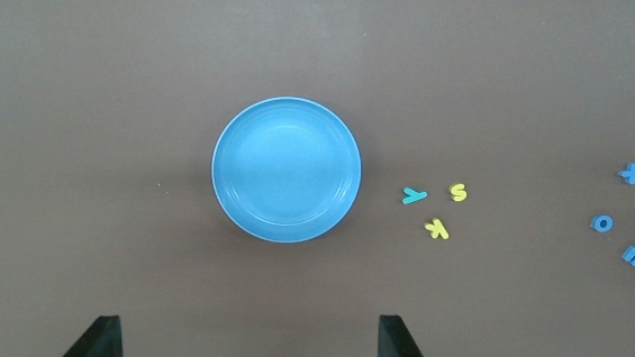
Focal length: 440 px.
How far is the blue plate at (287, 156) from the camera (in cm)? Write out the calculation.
True size ~ 19.7 cm
Opposite edges: (211, 169), (360, 169)
Size in pixels = 360 - 211 = 149 px
Depth = focal length * true size / size in pixels = 440 * 19.7 / 149 = 58.2 cm
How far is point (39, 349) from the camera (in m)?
0.653
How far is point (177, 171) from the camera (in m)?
0.604
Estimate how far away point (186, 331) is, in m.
0.647
